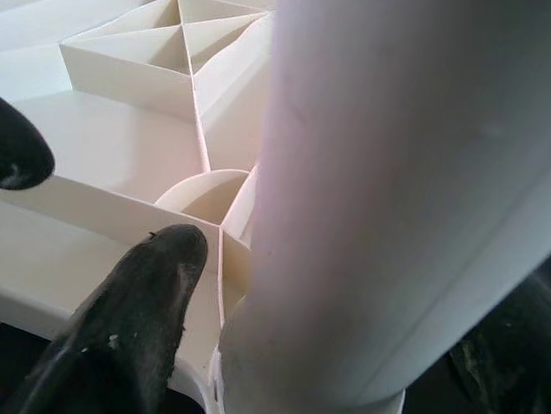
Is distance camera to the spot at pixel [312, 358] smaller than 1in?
No.

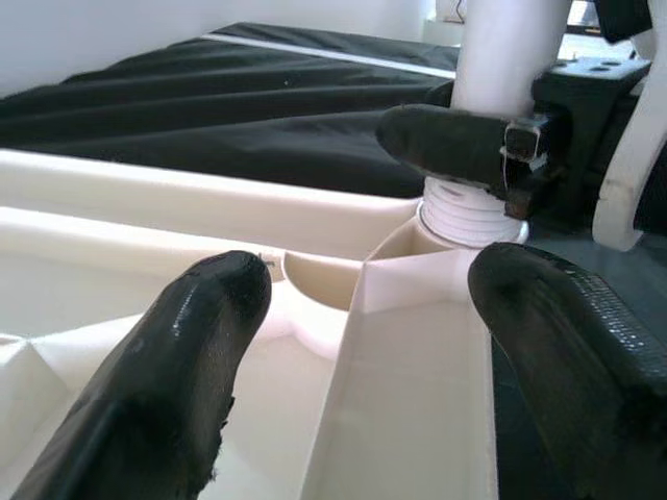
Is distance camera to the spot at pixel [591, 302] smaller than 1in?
No.

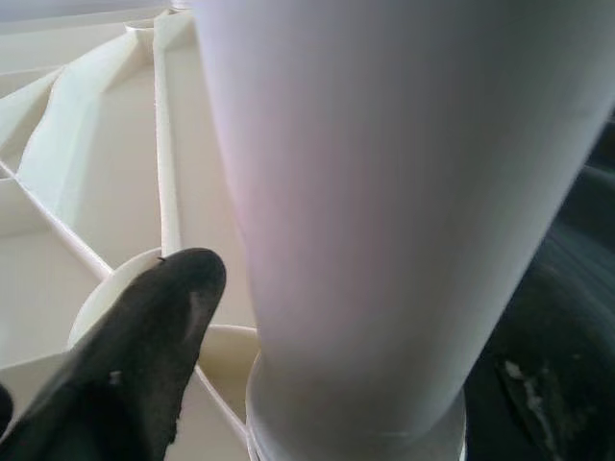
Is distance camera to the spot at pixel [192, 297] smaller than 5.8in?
Yes.

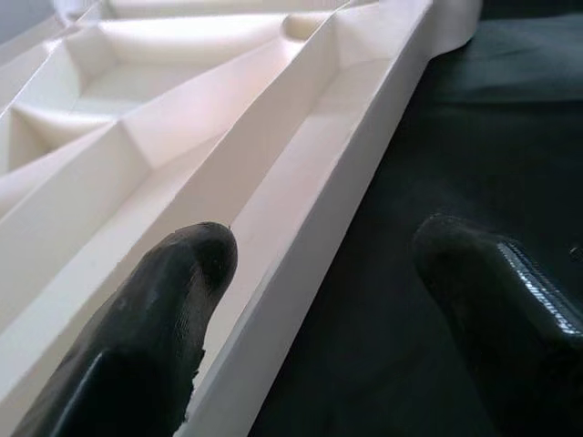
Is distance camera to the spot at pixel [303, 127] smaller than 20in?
Yes.

